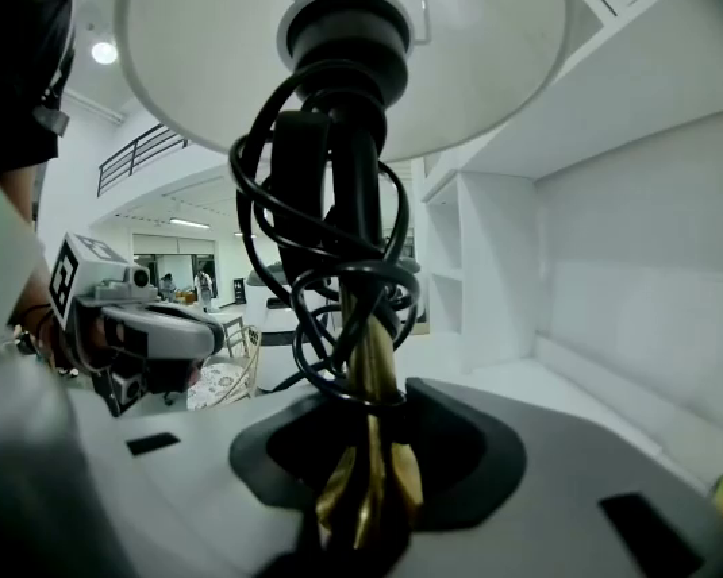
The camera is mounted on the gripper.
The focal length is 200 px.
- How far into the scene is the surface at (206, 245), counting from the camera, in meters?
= 4.578
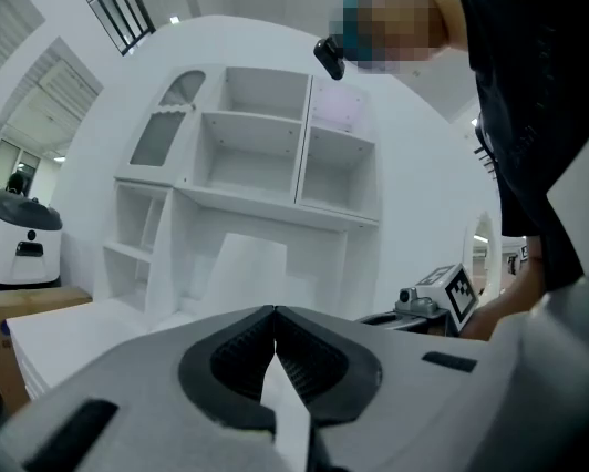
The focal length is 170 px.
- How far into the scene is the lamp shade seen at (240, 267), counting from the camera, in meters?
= 0.234
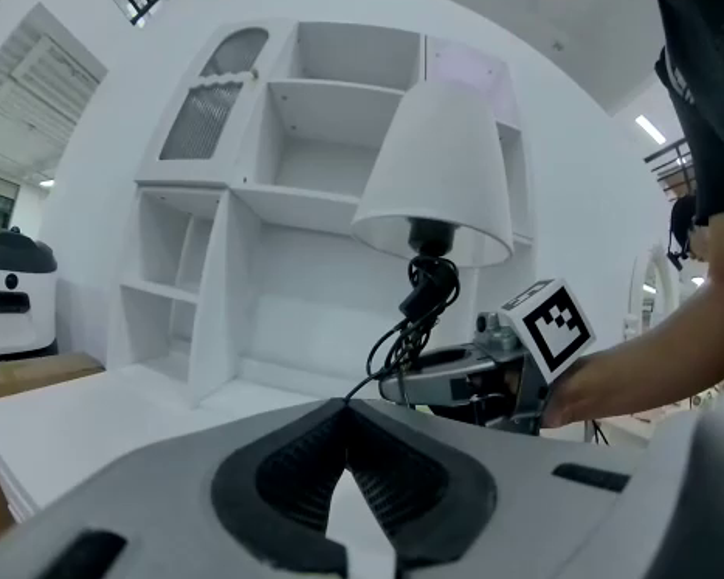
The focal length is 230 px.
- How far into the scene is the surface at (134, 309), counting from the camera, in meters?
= 0.470
